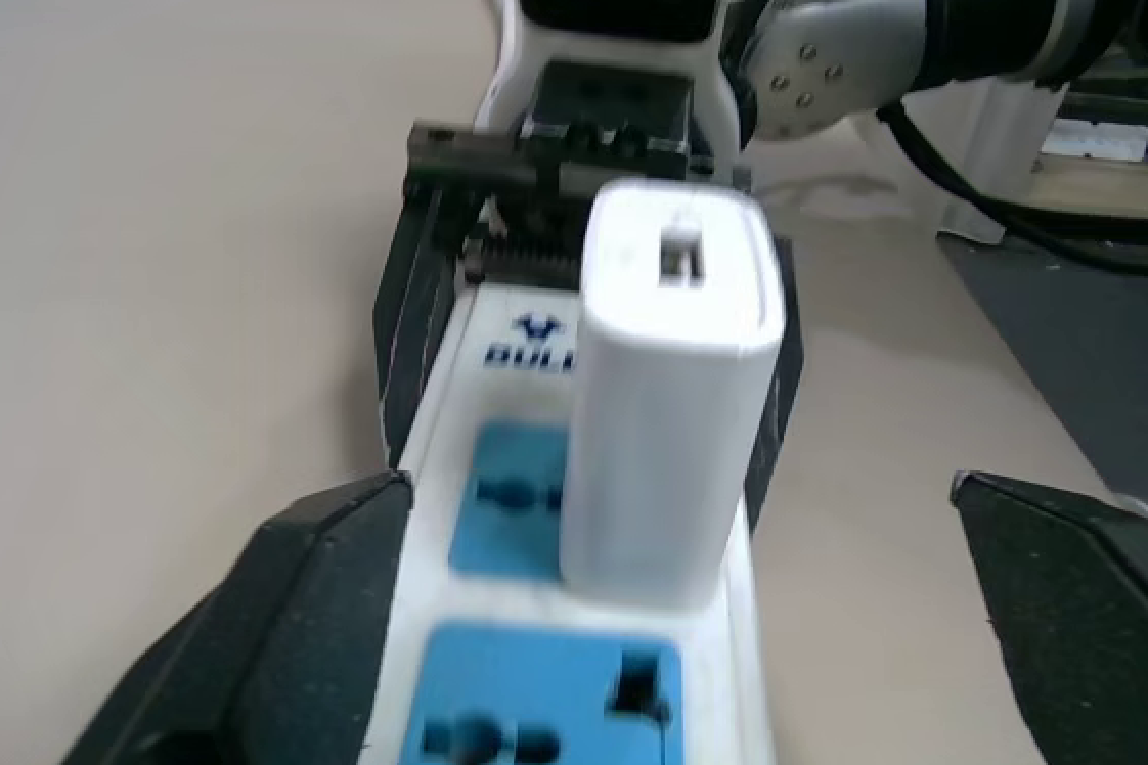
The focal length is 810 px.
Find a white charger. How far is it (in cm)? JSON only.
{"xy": [670, 385], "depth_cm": 9.4}
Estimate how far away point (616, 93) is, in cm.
17.5
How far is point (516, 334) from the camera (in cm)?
16.0
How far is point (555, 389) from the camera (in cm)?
15.0
